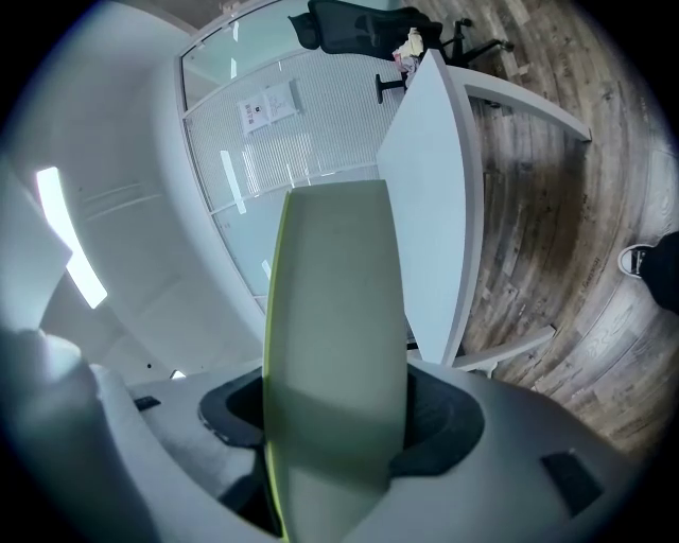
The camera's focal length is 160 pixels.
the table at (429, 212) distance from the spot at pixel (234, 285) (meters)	2.039
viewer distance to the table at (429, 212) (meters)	0.384
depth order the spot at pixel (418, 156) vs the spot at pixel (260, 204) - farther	spot at pixel (260, 204)
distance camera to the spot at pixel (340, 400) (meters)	0.073
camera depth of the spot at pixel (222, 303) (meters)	1.897
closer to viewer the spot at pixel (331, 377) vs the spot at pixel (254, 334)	spot at pixel (331, 377)
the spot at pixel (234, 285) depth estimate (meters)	1.722
